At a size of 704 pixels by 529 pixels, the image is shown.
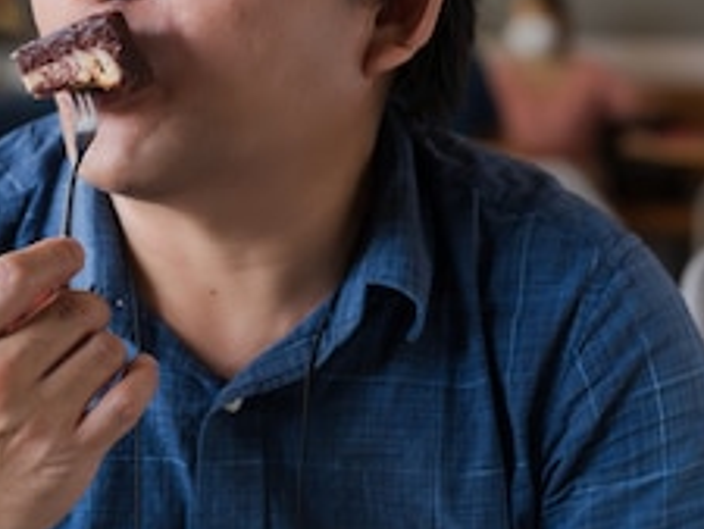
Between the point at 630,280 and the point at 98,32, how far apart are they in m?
0.41

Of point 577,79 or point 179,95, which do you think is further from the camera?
point 577,79

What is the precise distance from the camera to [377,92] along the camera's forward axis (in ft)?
4.38

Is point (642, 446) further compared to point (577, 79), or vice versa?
point (577, 79)

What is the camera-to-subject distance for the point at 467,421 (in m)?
1.28

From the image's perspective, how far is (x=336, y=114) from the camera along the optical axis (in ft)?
4.11

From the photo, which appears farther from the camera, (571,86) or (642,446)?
(571,86)

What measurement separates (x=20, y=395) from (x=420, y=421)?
320mm

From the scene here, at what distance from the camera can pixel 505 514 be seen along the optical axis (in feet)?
4.21

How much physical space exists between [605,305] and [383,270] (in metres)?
0.15

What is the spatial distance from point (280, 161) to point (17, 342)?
24cm

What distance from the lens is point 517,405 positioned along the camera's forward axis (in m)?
1.28

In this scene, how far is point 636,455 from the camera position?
1.26 m

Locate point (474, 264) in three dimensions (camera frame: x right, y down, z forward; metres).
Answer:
(0.08, 0.00, 1.31)

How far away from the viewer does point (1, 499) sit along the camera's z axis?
108 centimetres

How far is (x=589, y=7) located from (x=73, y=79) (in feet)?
24.2

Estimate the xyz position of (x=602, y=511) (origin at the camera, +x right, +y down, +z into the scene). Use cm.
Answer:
(16, 15, 126)

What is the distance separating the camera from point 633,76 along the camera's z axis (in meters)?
8.37

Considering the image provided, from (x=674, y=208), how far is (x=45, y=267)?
21.7 ft

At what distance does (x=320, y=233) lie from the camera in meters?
1.30

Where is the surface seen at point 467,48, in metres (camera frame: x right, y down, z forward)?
(0.08, -0.15, 1.41)
